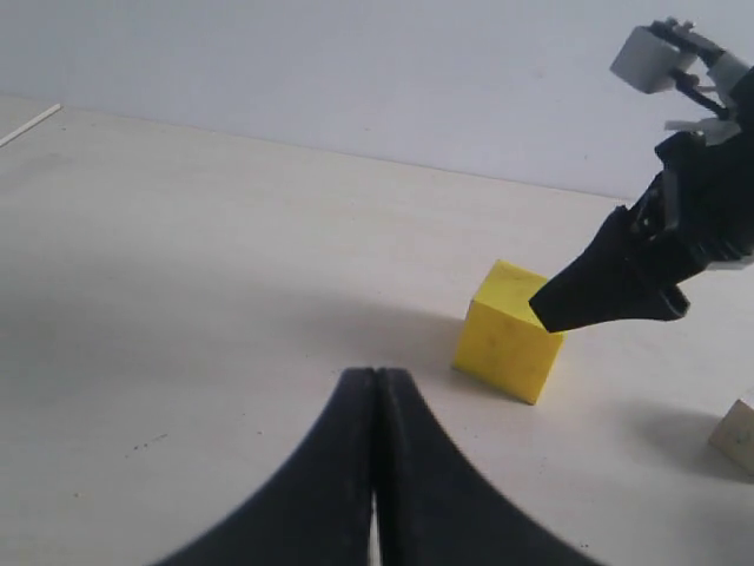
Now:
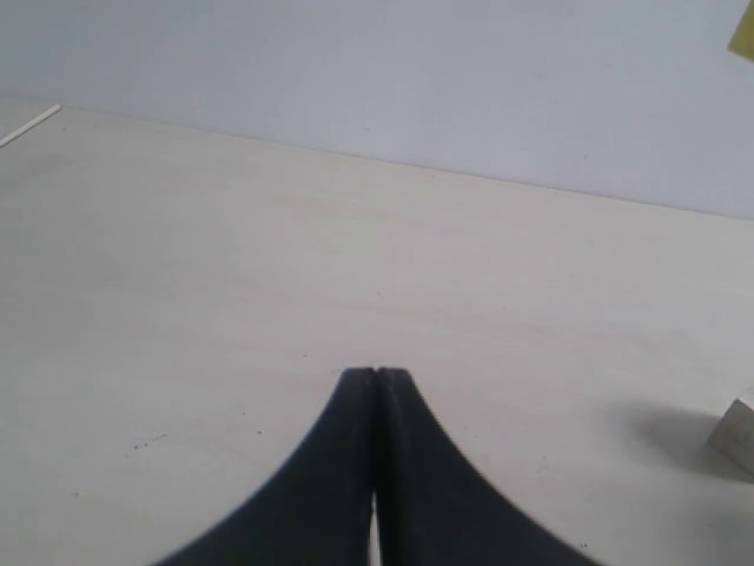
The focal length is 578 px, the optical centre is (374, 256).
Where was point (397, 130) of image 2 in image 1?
[397, 129]
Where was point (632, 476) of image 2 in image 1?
[632, 477]
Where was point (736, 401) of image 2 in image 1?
[738, 402]
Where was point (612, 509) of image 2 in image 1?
[612, 510]
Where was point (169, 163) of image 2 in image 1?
[168, 162]
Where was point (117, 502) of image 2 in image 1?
[116, 503]
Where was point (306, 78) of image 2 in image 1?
[306, 77]
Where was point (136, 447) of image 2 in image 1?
[135, 448]
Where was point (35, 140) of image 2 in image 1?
[35, 140]
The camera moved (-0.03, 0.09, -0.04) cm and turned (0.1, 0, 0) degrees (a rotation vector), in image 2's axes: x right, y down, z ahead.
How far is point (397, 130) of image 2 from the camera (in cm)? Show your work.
Same point in image 1: (397, 129)
Lens distortion: small
With the camera's turn undone = (397, 129) rotated by (-0.1, 0, 0) degrees = (397, 130)
Parallax in x = 397 - 397 = 0 px, too small to triangulate
Estimated depth ≈ 65.9 cm
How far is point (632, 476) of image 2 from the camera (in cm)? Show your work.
Same point in image 1: (632, 477)
Lens distortion: small
With the camera's turn undone = (632, 477) rotated by (-0.1, 0, 0) degrees = (632, 478)
Parallax in y = 478 - 476 = 2 px, too small to triangulate
Estimated depth ≈ 35.0 cm
